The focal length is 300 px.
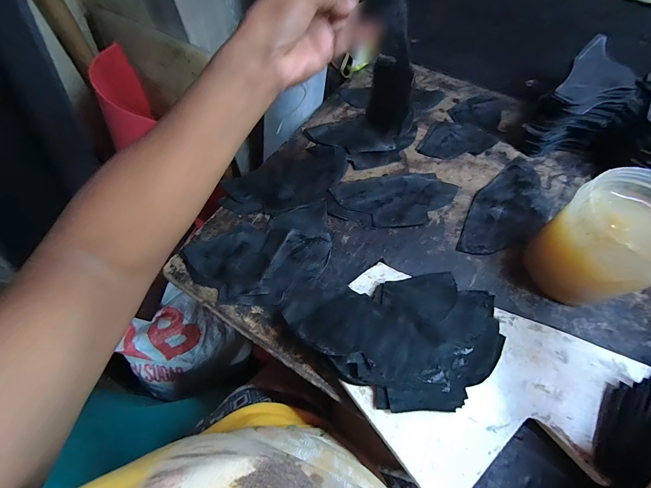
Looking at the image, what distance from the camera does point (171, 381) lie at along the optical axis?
746 millimetres

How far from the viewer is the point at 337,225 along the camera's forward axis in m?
0.431

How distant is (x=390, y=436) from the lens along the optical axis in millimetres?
291

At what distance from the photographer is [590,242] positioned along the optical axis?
11.54 inches

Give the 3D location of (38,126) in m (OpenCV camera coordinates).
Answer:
(-0.589, -0.240, 0.607)

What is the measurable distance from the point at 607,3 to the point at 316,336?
2.212 feet

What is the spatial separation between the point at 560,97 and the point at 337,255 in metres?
0.375

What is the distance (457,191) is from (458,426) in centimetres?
31.9

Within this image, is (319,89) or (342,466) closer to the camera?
(342,466)

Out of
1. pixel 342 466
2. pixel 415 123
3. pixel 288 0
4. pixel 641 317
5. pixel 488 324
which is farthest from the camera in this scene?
pixel 415 123

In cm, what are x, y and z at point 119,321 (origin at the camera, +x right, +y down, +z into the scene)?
(-17.3, 6.5, 24.8)

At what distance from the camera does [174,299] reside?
67.9 cm

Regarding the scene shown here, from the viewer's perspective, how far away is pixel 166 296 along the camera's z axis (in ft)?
2.210

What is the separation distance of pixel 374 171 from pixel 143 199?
0.347 meters

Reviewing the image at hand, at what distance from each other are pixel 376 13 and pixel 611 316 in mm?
440

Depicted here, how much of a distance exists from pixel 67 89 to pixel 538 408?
36.60 inches

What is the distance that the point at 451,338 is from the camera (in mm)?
309

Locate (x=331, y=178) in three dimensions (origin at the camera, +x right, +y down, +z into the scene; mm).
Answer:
(10, -103, 467)

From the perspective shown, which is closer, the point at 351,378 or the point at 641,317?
the point at 351,378

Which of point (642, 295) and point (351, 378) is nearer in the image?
point (351, 378)

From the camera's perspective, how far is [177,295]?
2.233 ft

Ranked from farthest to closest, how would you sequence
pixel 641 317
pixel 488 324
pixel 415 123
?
pixel 415 123
pixel 641 317
pixel 488 324

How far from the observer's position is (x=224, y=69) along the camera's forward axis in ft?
0.748
